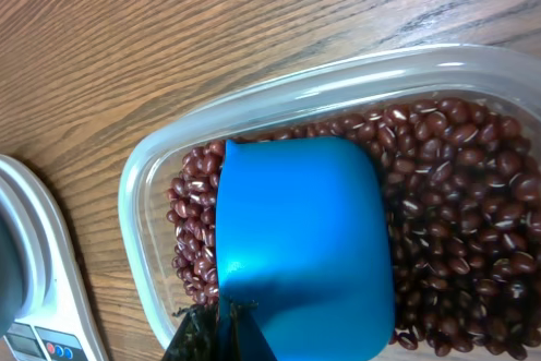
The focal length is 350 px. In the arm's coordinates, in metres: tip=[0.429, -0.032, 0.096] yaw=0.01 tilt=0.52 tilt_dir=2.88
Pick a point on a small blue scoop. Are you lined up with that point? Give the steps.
Small blue scoop: at (304, 263)
Where the gripper would land: (254, 294)
Error right in the picture ≈ 0.012 m
Error up in the picture ≈ 0.010 m
Picture right, in the arm's axes = (cos(yaw), sin(yaw)) = (cos(0.01), sin(0.01)) = (1.000, 0.010)
Picture up, in the arm's axes = (-sin(yaw), cos(yaw)) = (-0.010, 1.000)
Move = error right × picture right + error up × picture up = 0.012 × (1.000, 0.010) + 0.010 × (-0.010, 1.000) = (0.012, 0.010) m
New position = tip + move = (0.429, -0.032) + (0.012, 0.010) = (0.441, -0.022) m
Distance to move = √(0.012² + 0.010²) = 0.016 m
Lined up (within 0.02 m)? 0.016 < 0.02, so yes
